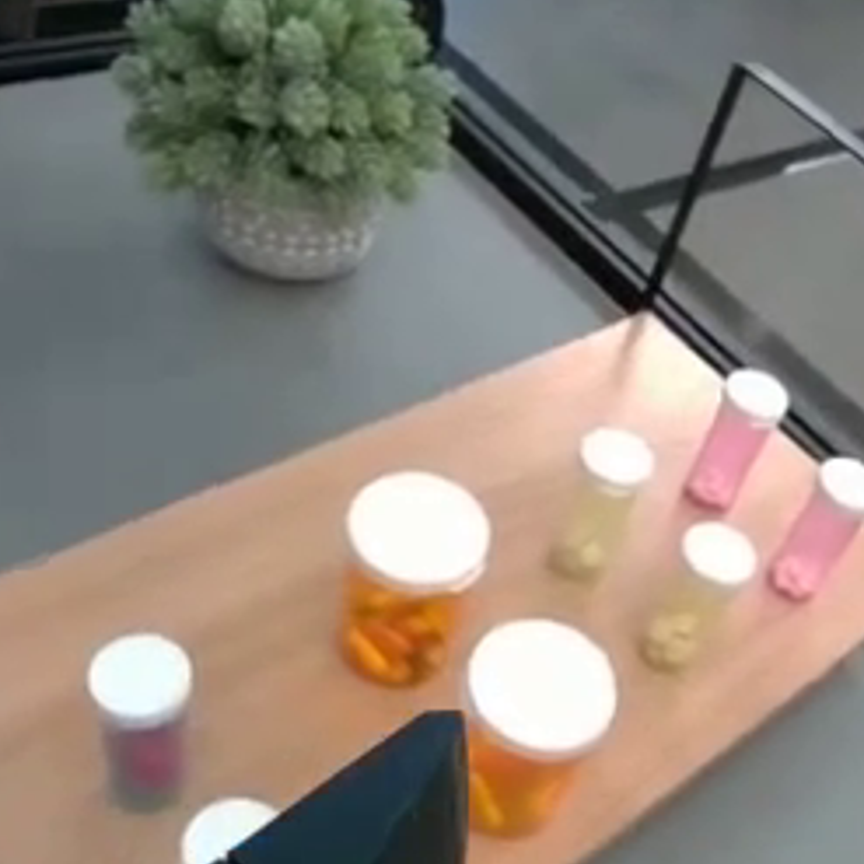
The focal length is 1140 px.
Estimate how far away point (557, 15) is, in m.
2.65
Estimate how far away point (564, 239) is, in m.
0.66
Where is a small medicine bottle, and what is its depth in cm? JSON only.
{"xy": [418, 529], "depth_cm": 36.0}
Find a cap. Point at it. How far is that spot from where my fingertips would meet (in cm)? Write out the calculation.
Where the fingertips would meet: pixel (714, 780), depth ≈ 10.9 cm
Cap: pixel (543, 673), depth ≈ 34.3 cm
Forward = object depth - fingertip depth = 34.3 - 10.9 = 23.4 cm
Right of the fingertips ≈ -2.9 cm
Down from the fingertips ≈ 0.8 cm
Straight-line distance = √(forward² + right² + down²) = √(23.4² + (-2.9)² + 0.8²) = 23.6 cm
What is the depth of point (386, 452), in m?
0.46
